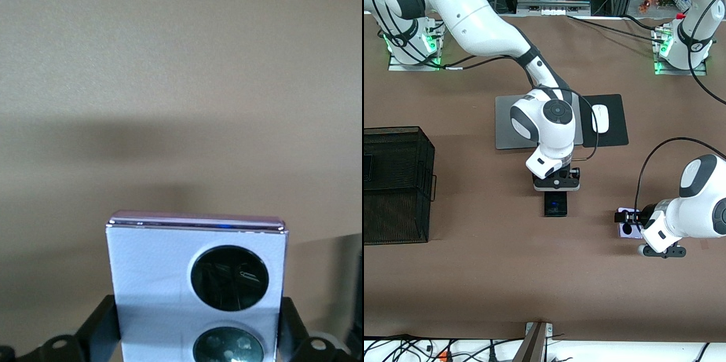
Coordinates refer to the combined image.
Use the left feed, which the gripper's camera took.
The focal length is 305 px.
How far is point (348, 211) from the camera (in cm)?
31.8
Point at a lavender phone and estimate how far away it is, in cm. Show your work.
Position in the image: (198, 291)
Endpoints: (114, 293), (280, 299)
Size in the image = √((280 − 114)² + (299 − 293)²) = 166 px
Real size ≈ 7.1 cm
Distance = focal length × real size / size in the image = 305 × 7.1 / 166 = 13.0 cm
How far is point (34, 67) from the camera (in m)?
0.20
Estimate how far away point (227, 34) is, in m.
0.23
